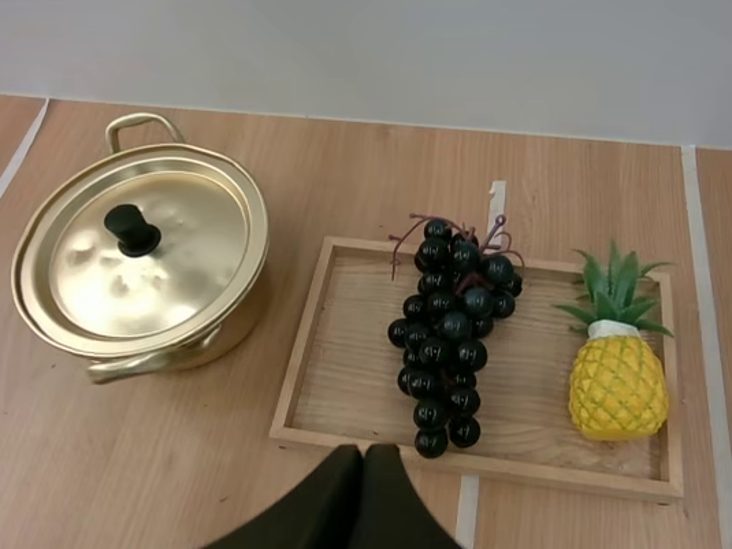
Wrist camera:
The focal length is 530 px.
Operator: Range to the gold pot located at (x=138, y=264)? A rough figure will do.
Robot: 34 cm
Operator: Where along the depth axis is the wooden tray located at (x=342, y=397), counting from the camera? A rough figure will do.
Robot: 37 cm
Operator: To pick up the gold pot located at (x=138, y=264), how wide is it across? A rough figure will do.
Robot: 17 cm
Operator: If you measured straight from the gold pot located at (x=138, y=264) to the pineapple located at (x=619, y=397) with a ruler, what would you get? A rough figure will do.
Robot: 31 cm
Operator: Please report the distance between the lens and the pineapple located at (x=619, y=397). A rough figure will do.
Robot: 30 cm
